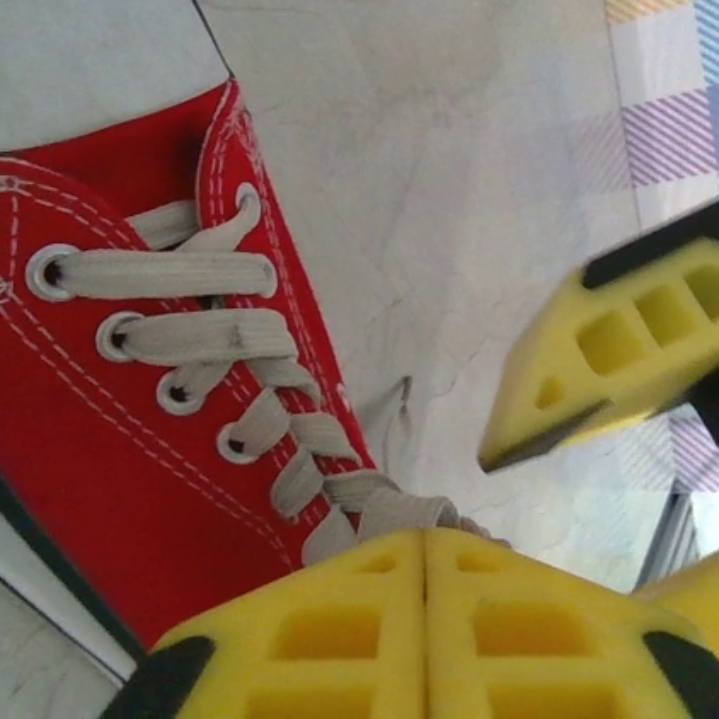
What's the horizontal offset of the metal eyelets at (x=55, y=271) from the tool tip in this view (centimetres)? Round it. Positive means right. -6
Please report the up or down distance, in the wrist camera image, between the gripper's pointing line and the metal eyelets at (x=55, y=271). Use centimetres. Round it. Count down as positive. -3
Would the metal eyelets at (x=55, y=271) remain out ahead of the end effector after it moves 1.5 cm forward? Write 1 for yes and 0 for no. 1
